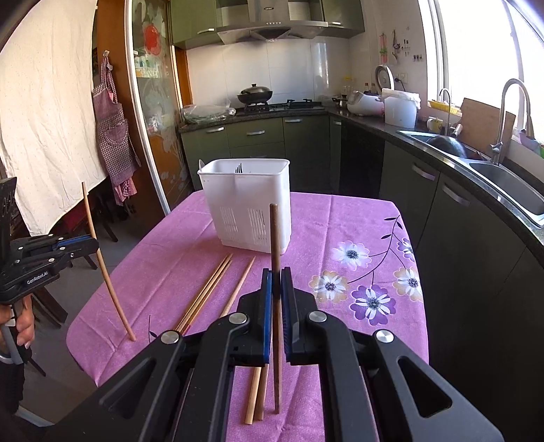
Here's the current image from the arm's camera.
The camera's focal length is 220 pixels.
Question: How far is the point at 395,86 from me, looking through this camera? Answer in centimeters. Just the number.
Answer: 128.5

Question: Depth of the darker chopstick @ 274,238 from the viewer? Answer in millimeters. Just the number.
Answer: 120

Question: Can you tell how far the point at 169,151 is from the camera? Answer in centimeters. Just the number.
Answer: 147.0

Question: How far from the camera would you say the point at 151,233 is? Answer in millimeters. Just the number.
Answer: 483

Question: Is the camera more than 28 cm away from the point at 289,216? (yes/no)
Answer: yes

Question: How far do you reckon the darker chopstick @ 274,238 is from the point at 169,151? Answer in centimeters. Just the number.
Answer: 166.0

